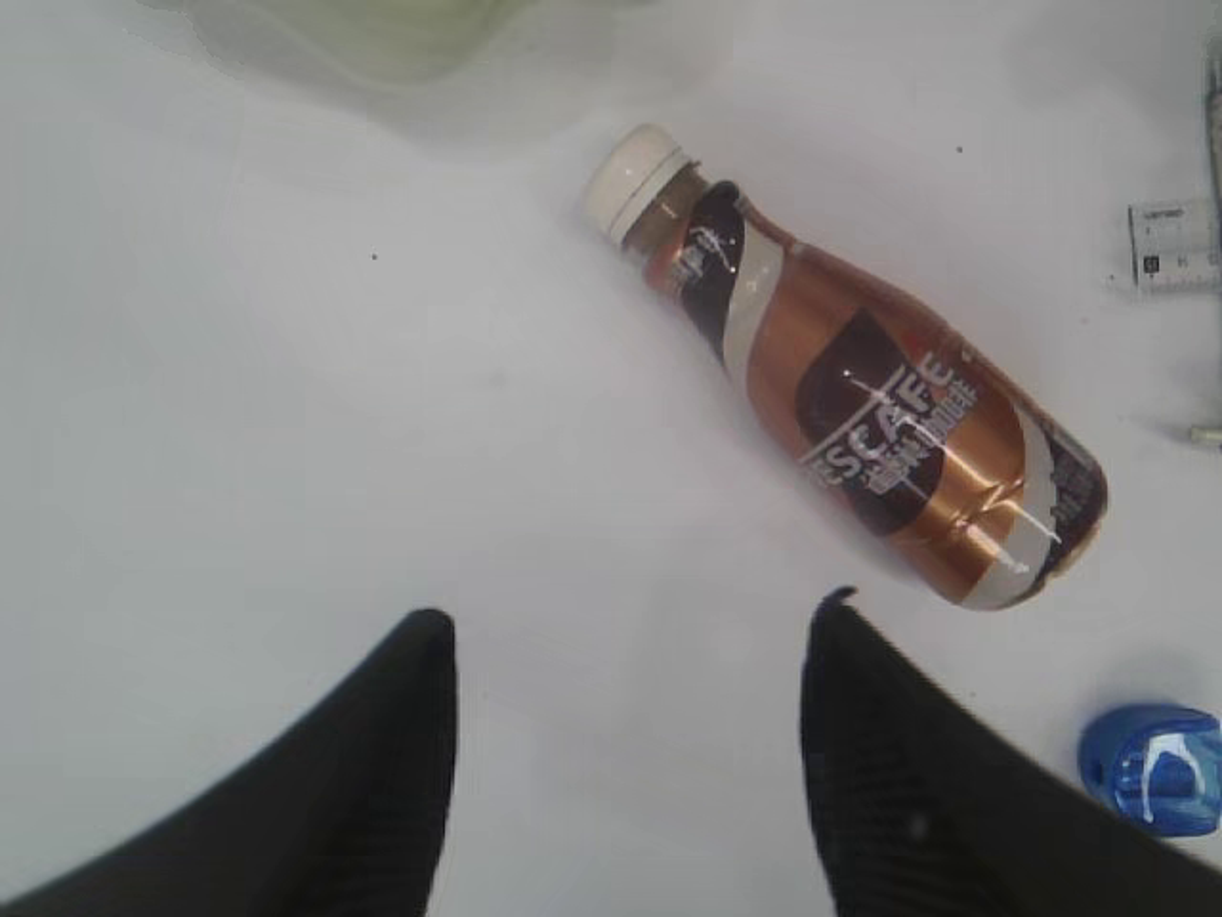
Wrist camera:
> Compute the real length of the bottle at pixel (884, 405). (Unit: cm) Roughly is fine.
About 16 centimetres.
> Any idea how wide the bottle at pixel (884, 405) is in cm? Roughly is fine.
About 5 centimetres.
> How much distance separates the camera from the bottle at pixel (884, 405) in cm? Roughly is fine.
About 24 centimetres.
